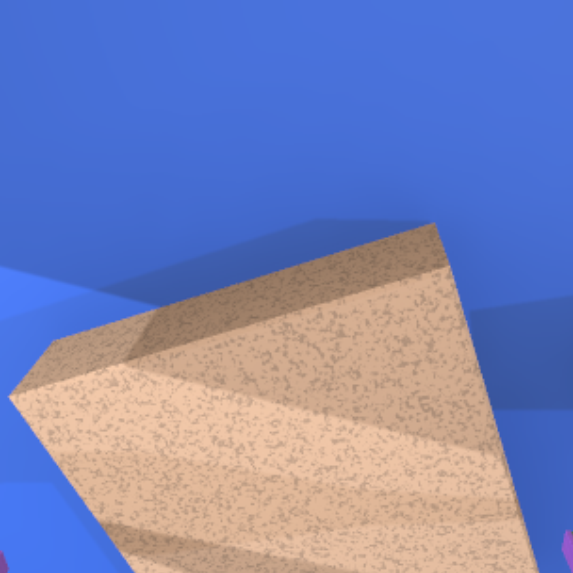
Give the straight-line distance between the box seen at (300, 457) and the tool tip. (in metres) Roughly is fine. About 0.02 m from the box seen at (300, 457).
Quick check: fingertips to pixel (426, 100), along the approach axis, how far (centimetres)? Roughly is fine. Around 3 cm forward.
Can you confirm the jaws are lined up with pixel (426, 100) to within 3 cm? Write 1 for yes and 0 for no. 0
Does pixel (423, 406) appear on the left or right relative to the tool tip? Right for pixel (423, 406).
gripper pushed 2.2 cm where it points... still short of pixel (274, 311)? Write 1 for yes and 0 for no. 0
